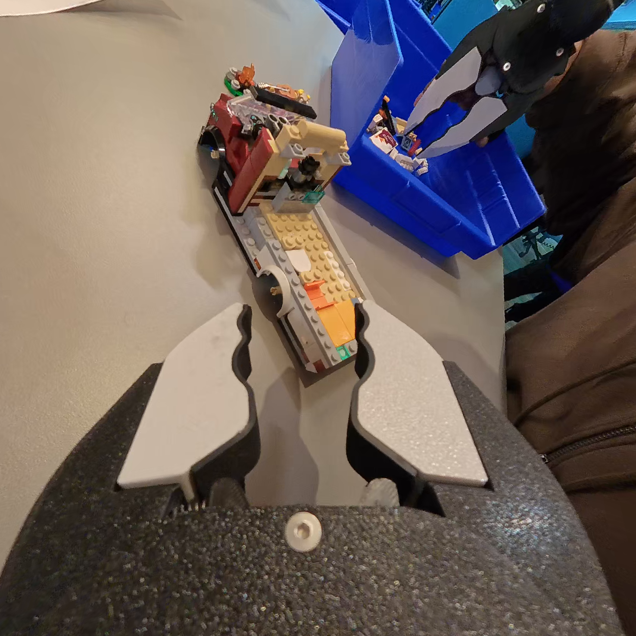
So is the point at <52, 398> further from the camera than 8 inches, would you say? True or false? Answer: False.
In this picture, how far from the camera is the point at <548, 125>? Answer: 15.9 inches.
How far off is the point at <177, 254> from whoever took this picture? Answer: 6.5 inches.
